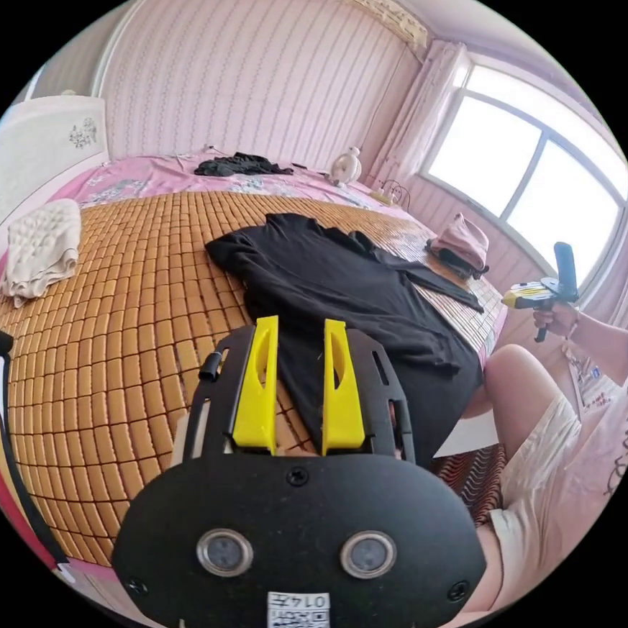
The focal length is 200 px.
Prompt: How far does the camera sit from the point at (163, 360)? Answer in meters. Number only.
Response: 0.219

Prompt: Which is closer to the camera if you compare the point at (462, 280) and the point at (270, 206)?
Response: point at (270, 206)

Prompt: Tell me the distance from the viewpoint to the point at (467, 193). Answer in meters. Number only.
Response: 1.656

Prompt: How far from the camera would you say the point at (392, 242) is? Answer in meters. Number only.
Response: 0.851

Prompt: How far is the point at (350, 302) from me, looking through this camera? Answer in meters. Number only.
Response: 0.415

Prompt: Measure how far the point at (270, 206) and the point at (168, 340) are from each other. Answer in meters. Number only.
Response: 0.645

Prompt: What depth does the camera see the point at (168, 340) at? Answer in meters. Number only.
Response: 0.237

